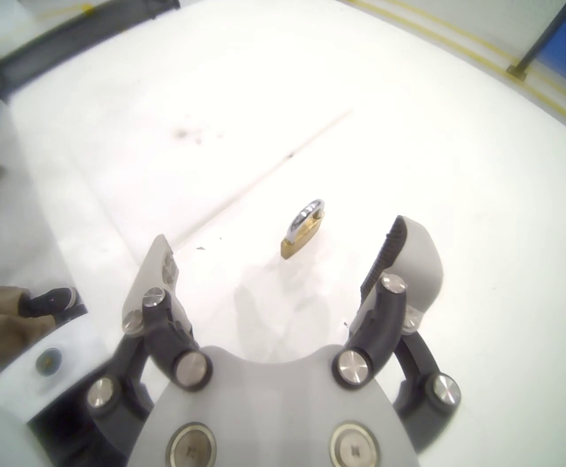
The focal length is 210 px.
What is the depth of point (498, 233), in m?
0.200
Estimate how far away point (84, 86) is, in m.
0.292
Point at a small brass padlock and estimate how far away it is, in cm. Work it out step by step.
Location: (303, 233)
Edge pixels: (281, 256), (324, 201)
Span in the image = √((324 - 281)² + (256 - 201)²) = 70 px
Real span ≈ 6.0 cm
Depth = focal length · real span / span in the image = 210 · 6.0 / 70 = 18.0 cm
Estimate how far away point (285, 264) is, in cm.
19.5
